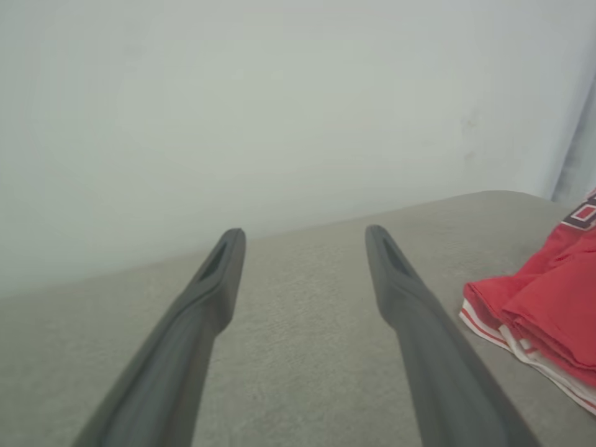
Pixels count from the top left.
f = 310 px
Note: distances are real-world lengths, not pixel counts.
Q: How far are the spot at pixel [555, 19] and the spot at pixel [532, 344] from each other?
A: 91.5 cm
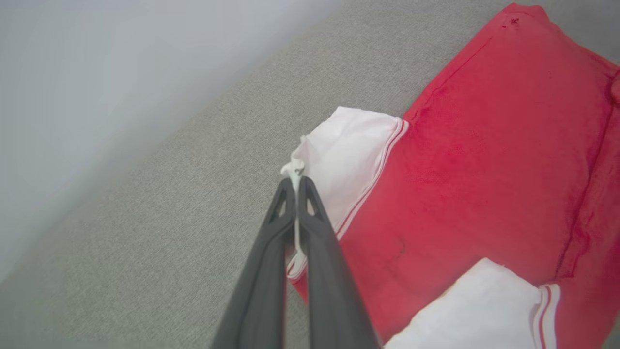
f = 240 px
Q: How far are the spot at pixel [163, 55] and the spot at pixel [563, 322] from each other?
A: 57.6 cm
